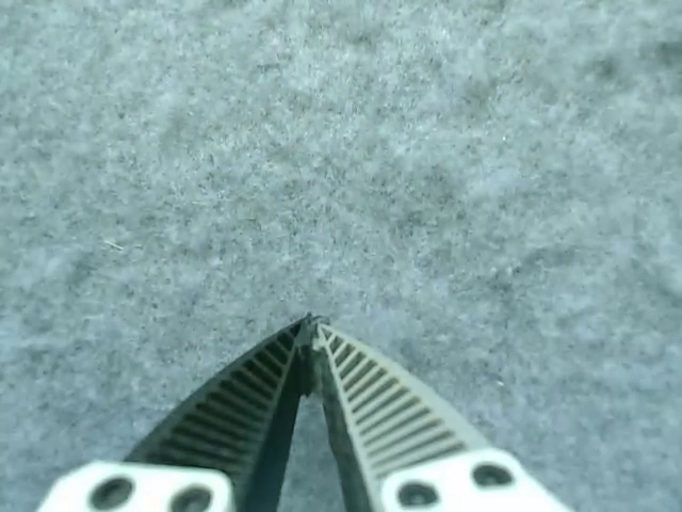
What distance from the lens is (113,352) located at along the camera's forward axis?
0.138 meters

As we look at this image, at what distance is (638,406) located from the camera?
0.131 meters

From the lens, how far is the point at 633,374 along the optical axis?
0.131m

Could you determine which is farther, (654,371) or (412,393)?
(654,371)

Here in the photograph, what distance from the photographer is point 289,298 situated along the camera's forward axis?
138 millimetres

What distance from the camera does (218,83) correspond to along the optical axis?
0.145 meters

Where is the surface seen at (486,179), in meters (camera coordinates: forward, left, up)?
(0.138, -0.042, 0.022)

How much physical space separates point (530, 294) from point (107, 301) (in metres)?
0.121

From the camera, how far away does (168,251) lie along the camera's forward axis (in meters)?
0.141

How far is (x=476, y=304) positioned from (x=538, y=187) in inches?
1.49

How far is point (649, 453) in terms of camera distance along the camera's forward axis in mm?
129

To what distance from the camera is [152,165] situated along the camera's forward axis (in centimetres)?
14.4

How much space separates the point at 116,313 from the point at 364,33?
0.110 meters

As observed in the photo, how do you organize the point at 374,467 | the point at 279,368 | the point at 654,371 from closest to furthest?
the point at 374,467, the point at 279,368, the point at 654,371

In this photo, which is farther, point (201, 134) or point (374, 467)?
point (201, 134)

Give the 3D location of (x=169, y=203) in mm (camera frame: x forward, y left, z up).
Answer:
(142, 50, 16)

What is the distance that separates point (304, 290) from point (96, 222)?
0.065 m
